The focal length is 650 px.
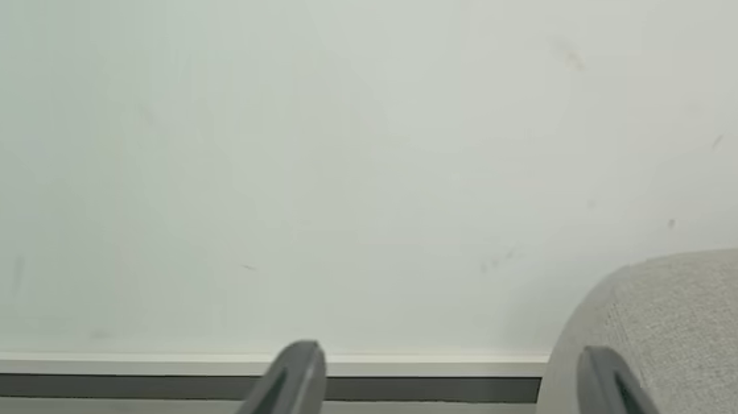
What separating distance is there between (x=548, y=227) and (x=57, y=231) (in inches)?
22.08

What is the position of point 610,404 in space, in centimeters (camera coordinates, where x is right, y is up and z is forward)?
(3.4, -2.7, 8.4)

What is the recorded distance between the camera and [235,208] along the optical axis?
2.471ft

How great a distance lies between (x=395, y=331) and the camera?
2.590 feet

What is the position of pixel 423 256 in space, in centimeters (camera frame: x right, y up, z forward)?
(6.1, -5.6, 74.4)

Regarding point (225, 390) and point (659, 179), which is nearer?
point (659, 179)

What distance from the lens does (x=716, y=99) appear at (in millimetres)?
632

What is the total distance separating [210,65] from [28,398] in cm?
53.8

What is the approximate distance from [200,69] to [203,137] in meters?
0.070

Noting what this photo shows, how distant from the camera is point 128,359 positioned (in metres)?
0.848

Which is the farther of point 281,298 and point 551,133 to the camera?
point 281,298

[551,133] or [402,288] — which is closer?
[551,133]

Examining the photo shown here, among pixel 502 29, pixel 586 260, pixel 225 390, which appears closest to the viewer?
pixel 502 29

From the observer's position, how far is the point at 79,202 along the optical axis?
77.5cm

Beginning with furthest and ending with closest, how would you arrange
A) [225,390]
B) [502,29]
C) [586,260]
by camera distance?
[225,390], [586,260], [502,29]

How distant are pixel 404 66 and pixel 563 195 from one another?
0.213 metres

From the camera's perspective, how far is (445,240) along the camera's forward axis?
734mm

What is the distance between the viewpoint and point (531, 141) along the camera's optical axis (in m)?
0.676

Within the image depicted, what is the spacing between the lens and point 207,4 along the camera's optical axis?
0.674 m

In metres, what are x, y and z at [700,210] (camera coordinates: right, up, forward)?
(0.361, 0.001, 0.676)

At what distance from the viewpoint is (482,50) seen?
65.1 cm

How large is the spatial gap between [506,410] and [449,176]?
319mm

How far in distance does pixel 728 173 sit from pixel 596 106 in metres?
0.165
